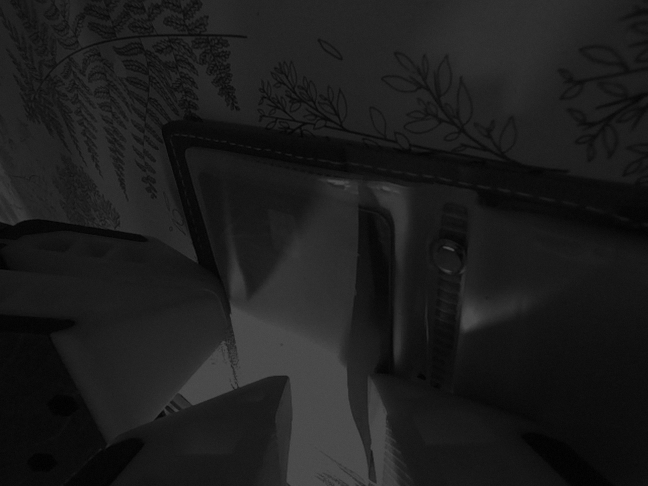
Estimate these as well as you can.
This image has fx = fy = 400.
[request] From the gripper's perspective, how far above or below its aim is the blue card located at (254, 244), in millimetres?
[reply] Up 28 mm
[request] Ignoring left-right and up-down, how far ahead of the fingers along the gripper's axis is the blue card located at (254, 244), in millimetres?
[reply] 22 mm
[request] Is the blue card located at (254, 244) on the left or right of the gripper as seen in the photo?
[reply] Left
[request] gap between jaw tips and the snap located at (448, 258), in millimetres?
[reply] 45 mm
